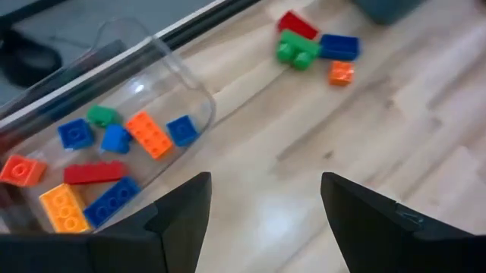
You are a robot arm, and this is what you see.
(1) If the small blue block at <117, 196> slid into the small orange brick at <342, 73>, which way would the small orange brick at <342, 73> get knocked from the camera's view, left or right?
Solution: Right
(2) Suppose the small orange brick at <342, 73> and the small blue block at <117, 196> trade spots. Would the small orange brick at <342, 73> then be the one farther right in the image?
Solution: No
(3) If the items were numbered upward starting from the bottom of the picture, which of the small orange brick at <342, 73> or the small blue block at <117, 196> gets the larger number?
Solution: The small orange brick
